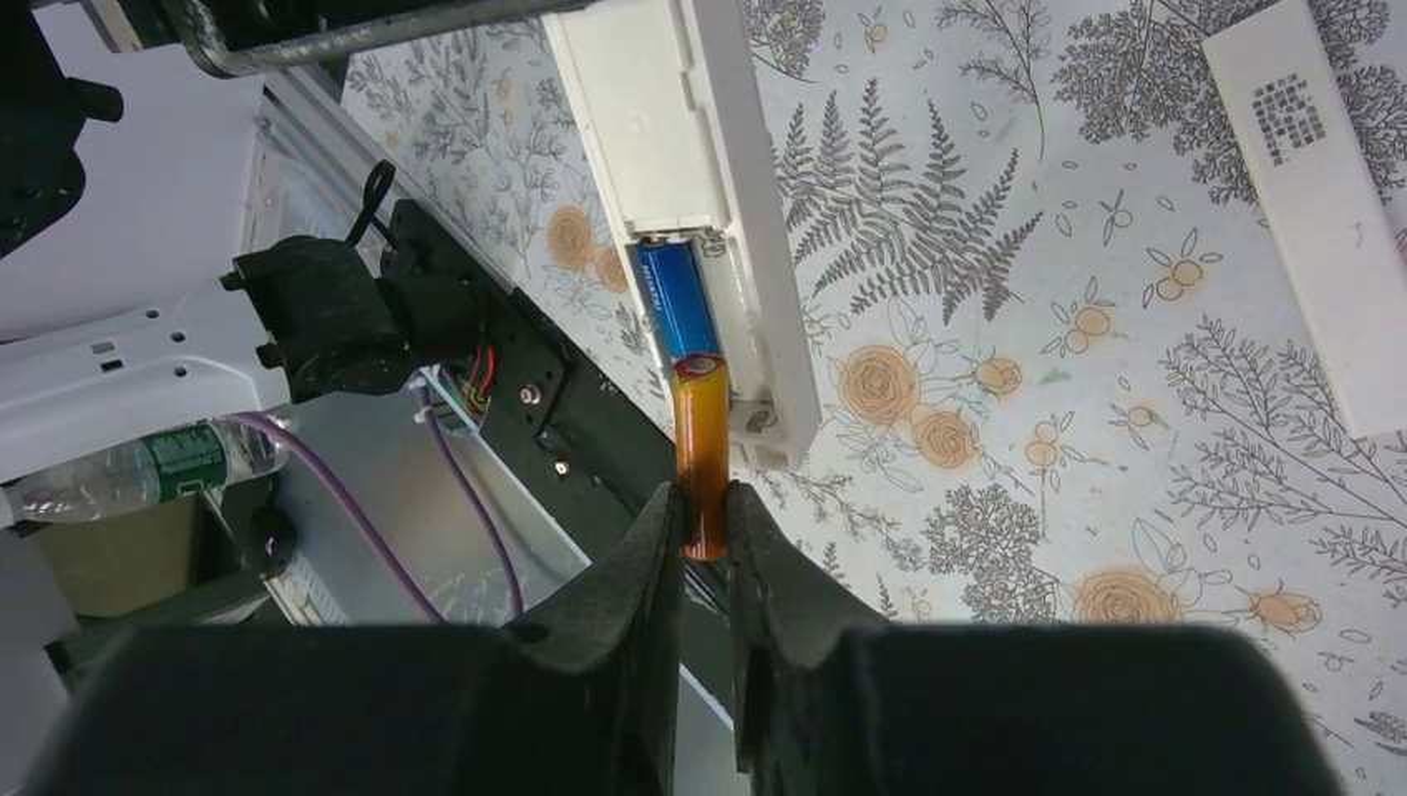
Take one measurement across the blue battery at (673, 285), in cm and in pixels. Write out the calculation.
Real size ≈ 2.4 cm
Edges: (661, 243), (693, 353)
Size in the image = sqrt((693 - 661)^2 + (353 - 243)^2) = 115 px
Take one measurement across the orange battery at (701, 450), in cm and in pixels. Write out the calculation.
Real size ≈ 4.3 cm
Edges: (701, 354), (701, 559)
Size in the image = 559 - 354 = 205 px
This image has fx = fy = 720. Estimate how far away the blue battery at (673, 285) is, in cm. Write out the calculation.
Depth = focal length * real size / size in the image = 720 * 2.4 / 115 = 15.0 cm
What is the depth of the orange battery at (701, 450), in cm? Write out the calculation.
Depth = focal length * real size / size in the image = 720 * 4.3 / 205 = 15.1 cm
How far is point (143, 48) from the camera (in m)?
0.12
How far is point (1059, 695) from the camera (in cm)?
3.1
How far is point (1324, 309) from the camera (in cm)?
24.8
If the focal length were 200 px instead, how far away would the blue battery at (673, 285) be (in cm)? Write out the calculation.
Depth = focal length * real size / size in the image = 200 * 2.4 / 115 = 4.2 cm
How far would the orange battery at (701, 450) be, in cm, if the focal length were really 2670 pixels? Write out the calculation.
Depth = focal length * real size / size in the image = 2670 * 4.3 / 205 = 56.0 cm
